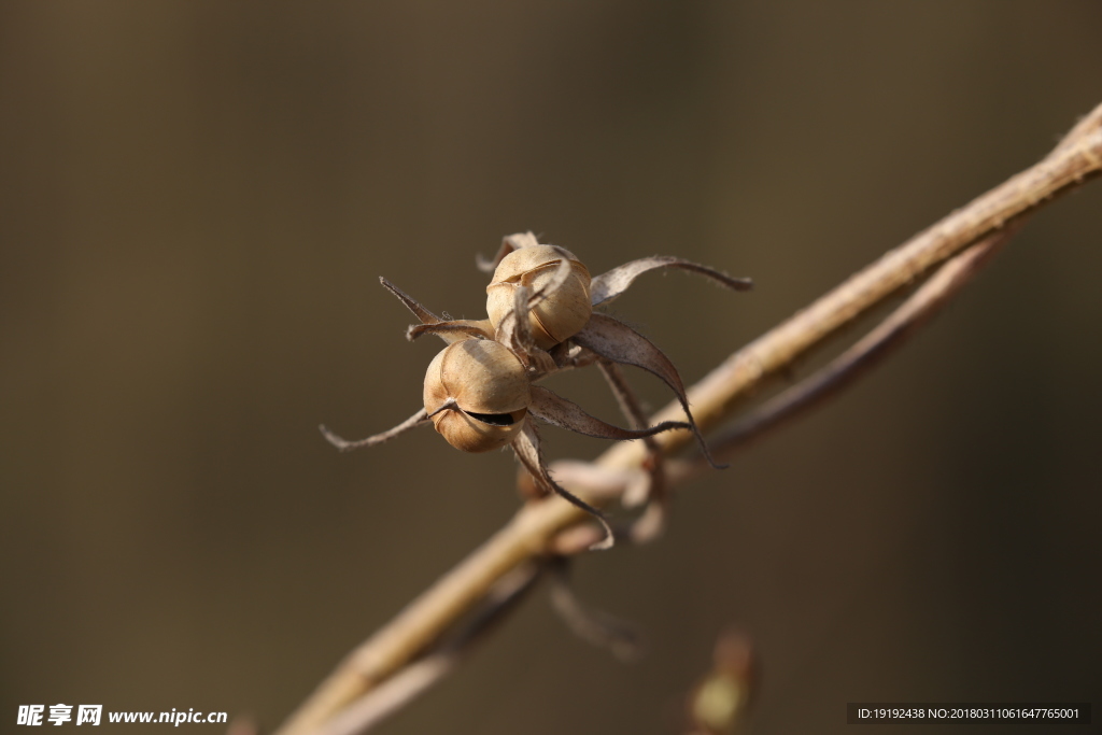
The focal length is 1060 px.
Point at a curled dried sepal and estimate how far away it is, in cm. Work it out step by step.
Pixel: (645, 265)
Edge pixels: (591, 283), (747, 278)
Size in pixels = √((747 - 591)² + (283 - 278)²) = 156 px
Physical size ≈ 1.3 cm
Distance from the camera = focal length × physical size / size in pixels = 1060 × 1.3 / 156 = 8.8 cm
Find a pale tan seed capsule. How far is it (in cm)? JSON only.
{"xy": [476, 395], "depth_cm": 8.2}
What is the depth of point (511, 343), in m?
0.09
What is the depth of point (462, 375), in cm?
8.2
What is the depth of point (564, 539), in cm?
12.3
